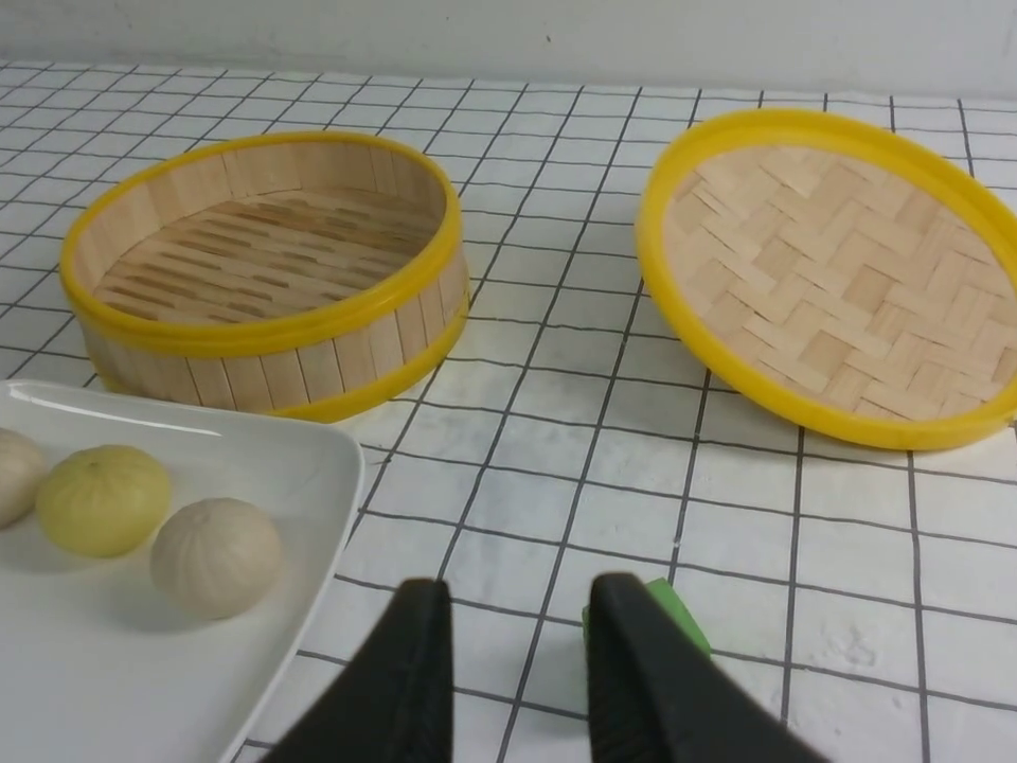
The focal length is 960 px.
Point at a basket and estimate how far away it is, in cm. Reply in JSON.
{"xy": [265, 277], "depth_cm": 57.3}
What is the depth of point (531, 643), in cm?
38.7
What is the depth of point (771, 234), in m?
0.530
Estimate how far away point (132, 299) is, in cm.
56.0
